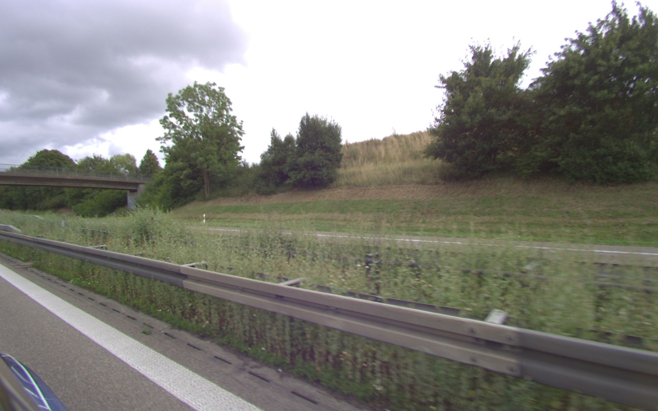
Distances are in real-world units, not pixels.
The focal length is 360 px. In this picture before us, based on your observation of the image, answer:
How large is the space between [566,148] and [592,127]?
5.69ft

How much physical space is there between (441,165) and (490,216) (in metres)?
6.97

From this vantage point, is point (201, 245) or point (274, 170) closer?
point (201, 245)

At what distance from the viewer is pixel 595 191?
16877mm

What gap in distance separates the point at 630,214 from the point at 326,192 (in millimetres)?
18545

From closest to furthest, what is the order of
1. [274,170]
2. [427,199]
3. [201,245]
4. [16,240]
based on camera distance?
[201,245], [16,240], [427,199], [274,170]

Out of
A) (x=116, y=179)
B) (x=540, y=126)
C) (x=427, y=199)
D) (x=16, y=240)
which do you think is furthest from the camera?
(x=116, y=179)

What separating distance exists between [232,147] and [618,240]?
113 feet

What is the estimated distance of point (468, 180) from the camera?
71.1 feet

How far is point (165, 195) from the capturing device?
153ft

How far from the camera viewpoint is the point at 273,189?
3248 cm

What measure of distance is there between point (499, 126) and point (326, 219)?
38.7 feet

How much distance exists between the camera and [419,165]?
25.8 meters

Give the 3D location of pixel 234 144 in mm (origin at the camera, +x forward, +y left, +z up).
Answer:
(39583, 10473, 6562)

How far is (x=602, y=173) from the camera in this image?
656 inches

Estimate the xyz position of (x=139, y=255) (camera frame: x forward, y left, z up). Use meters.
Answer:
(10.07, 5.38, -1.39)

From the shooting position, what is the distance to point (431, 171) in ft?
79.6

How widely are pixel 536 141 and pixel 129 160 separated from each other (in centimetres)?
7850

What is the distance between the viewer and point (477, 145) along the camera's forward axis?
71.5 ft

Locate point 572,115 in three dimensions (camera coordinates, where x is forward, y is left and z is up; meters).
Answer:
(16.58, -11.02, 3.96)

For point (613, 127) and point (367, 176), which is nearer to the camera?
point (613, 127)

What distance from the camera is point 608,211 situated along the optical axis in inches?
612

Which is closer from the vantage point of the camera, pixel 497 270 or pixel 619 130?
pixel 497 270
